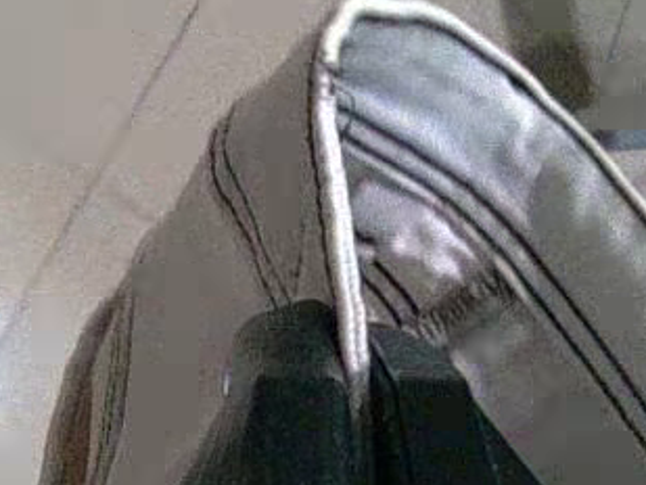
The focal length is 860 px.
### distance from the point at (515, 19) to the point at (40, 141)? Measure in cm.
69.2

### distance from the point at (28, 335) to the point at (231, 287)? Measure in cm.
66.3

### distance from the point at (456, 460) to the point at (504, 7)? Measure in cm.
116.9

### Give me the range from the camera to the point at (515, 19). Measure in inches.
46.2

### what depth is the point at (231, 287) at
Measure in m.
0.123

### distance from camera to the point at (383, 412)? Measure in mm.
76

